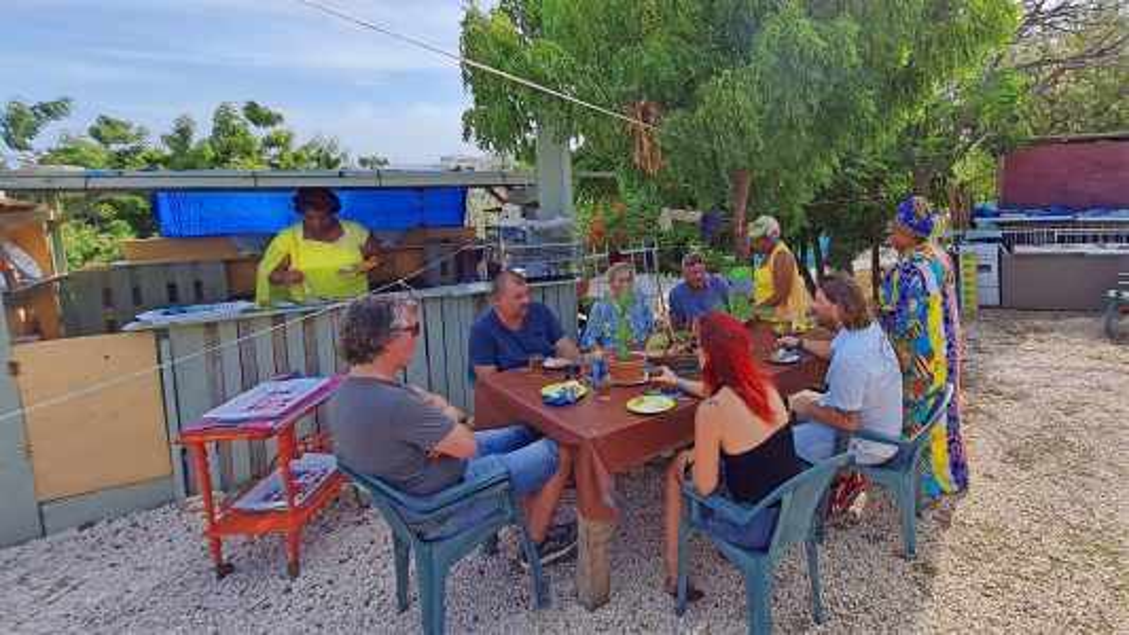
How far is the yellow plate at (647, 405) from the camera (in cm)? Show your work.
Opposite edges: (625, 404), (675, 404)
Physical span ≈ 22.5 cm
Apparent span = 675 - 625 = 50 px
Focal length ≈ 630 px
Depth = focal length × physical span / apparent span = 630 × 22.5 / 50 = 283.5 cm
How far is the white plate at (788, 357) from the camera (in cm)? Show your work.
Opposite edges: (771, 356), (802, 356)
Physical span ≈ 17.6 cm
Apparent span = 802 - 771 = 31 px
Depth = focal length × physical span / apparent span = 630 × 17.6 / 31 = 357.7 cm
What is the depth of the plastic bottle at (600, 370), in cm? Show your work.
Opposite edges: (596, 347), (601, 386)
Physical span ≈ 19.5 cm
Apparent span = √((601 - 596)² + (386 - 347)²) = 39 px
Depth = focal length × physical span / apparent span = 630 × 19.5 / 39 = 315.0 cm
